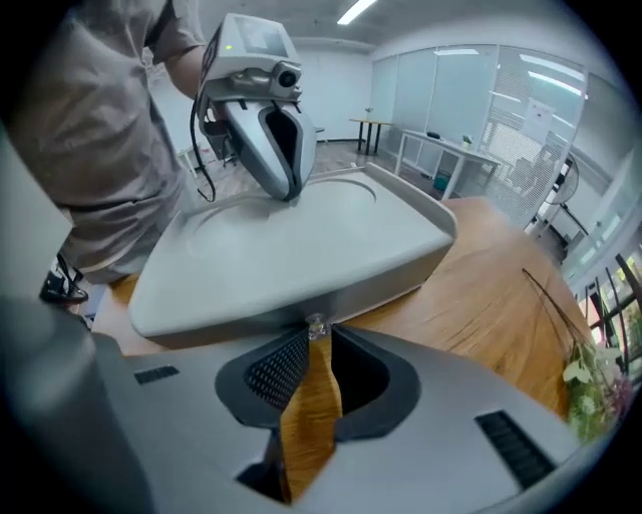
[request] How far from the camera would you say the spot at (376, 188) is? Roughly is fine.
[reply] Roughly 139 millimetres
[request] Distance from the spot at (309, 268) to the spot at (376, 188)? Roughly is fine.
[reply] Roughly 110 millimetres
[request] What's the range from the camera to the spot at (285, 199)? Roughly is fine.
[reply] Roughly 126 millimetres
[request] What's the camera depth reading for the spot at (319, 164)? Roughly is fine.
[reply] Roughly 2591 millimetres
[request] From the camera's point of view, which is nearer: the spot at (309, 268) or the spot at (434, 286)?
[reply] The spot at (309, 268)
